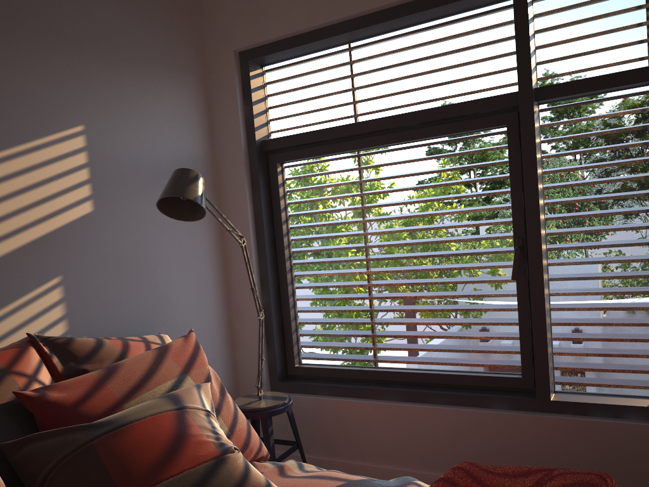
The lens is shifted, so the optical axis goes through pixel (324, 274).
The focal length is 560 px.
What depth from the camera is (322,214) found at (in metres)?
3.13

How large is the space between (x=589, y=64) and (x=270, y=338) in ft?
6.90

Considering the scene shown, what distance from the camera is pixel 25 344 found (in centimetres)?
199

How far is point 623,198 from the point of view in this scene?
240cm

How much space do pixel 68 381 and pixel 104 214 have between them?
95 centimetres

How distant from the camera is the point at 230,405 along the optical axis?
2093 millimetres

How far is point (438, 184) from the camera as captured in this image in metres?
2.79

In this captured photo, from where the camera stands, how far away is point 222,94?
10.4 ft

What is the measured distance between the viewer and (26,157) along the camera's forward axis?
223cm

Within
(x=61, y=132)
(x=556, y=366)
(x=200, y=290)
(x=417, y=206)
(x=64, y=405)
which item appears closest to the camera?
(x=64, y=405)

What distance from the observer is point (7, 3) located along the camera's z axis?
7.17ft

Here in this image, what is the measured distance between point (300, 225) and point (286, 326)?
59 cm

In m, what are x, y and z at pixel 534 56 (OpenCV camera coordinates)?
(0.94, -0.97, 2.50)

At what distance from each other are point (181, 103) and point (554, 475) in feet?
8.18

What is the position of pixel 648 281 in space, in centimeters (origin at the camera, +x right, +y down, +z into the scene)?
(138, 3, 239)

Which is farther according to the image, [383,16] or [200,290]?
[200,290]

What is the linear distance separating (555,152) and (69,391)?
2.19 metres

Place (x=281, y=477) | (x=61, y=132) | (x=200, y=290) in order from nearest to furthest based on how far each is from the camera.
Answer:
(x=281, y=477) < (x=61, y=132) < (x=200, y=290)

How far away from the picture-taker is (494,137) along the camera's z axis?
264 centimetres

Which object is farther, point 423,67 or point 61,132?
point 423,67

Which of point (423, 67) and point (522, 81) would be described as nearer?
point (522, 81)

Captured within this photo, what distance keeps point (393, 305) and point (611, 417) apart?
113 centimetres

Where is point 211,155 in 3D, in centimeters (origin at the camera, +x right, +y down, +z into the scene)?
(-64, -68, 319)
